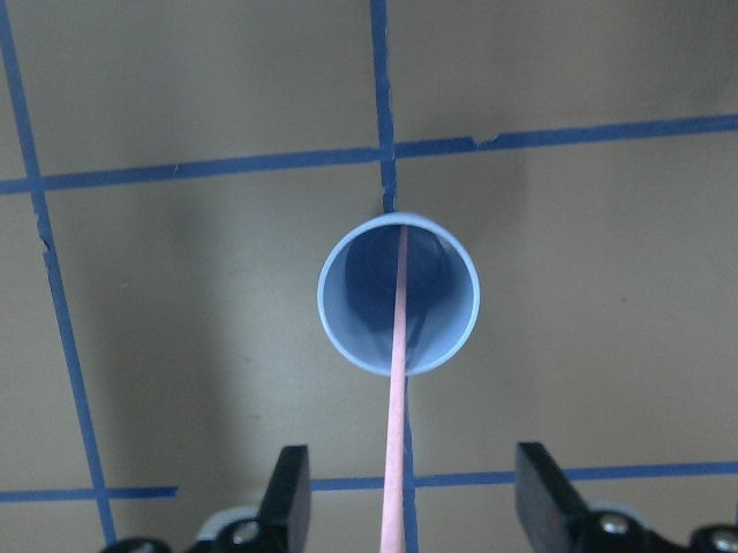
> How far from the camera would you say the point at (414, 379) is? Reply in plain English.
About 380 mm from the camera.
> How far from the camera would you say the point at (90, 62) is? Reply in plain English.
About 341 mm from the camera.
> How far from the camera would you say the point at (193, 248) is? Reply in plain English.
About 366 mm from the camera.
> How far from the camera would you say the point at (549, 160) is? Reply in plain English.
About 340 mm from the camera.
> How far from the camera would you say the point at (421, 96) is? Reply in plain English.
About 335 mm from the camera.
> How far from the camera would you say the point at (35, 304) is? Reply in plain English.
About 383 mm from the camera.
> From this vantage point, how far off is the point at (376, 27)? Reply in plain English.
About 327 mm.
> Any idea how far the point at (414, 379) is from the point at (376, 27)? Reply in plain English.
Somewhere around 235 mm.
